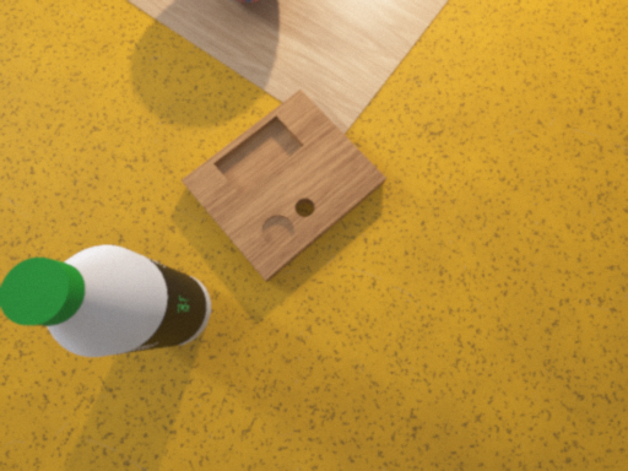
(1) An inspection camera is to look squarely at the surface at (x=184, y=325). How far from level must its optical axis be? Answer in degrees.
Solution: 0
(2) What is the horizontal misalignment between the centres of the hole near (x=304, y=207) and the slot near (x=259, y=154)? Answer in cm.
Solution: 6.8
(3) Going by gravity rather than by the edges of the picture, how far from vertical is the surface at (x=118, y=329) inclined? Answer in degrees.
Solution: 28
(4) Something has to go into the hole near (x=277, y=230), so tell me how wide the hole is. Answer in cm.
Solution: 2.9
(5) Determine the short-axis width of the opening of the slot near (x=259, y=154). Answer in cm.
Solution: 4.1
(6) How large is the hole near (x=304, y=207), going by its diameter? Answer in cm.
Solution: 1.8
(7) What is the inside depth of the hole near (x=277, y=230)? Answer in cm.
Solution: 0.4
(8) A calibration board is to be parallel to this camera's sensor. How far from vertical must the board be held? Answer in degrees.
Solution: 77
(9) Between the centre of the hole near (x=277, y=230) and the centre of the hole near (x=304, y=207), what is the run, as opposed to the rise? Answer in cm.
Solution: 3.2
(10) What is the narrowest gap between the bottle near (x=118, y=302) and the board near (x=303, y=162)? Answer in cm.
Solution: 4.5
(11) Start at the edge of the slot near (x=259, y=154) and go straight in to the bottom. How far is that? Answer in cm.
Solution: 0.9
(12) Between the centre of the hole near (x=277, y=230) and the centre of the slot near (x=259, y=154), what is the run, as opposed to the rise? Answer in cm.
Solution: 7.6
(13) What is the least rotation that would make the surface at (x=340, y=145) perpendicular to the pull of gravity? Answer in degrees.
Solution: 0
